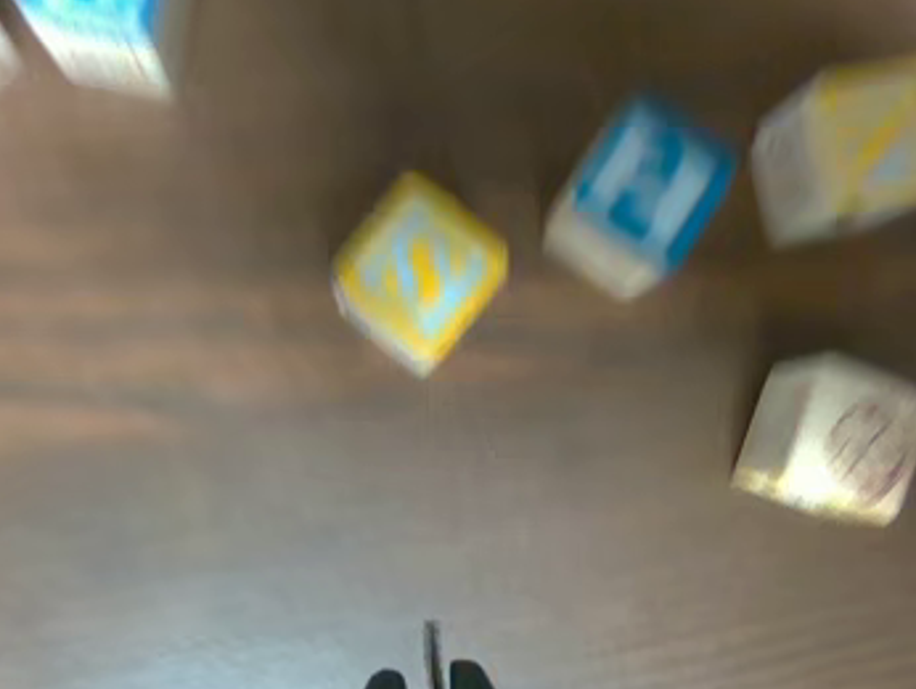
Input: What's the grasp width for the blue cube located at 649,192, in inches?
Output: 1.3 in
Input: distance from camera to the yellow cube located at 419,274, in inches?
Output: 7.7 in
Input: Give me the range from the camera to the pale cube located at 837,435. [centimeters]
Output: 20.1 cm
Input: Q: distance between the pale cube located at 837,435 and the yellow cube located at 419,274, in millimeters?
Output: 105 mm
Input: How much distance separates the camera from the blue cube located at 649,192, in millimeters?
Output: 200 mm
